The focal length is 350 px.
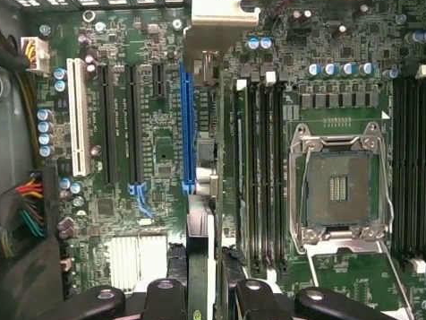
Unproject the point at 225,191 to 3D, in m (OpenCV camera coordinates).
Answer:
(0.010, 0.024, 0.277)

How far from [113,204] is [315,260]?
0.547 feet

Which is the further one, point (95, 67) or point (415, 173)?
point (415, 173)

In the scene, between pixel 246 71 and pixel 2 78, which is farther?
pixel 246 71

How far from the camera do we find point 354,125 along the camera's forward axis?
281mm

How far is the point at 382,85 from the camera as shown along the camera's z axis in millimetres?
278

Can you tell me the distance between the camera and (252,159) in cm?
27.5

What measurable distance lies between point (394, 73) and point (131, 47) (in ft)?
0.66

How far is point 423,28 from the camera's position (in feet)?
0.91

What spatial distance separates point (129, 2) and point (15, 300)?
20.6 centimetres

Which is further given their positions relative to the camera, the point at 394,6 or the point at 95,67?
the point at 394,6

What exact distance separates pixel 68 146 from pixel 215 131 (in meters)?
0.11

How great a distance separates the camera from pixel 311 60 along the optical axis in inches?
10.71

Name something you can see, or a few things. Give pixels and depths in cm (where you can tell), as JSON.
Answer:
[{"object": "motherboard", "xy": [160, 154], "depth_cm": 27.0}, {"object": "gpu", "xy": [200, 319]}]

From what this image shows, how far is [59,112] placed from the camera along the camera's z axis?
10.20 inches

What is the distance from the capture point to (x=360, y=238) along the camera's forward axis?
28.6 cm

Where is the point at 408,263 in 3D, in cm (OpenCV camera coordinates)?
(14.8, 7.8, 28.0)

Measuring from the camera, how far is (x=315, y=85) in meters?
0.27
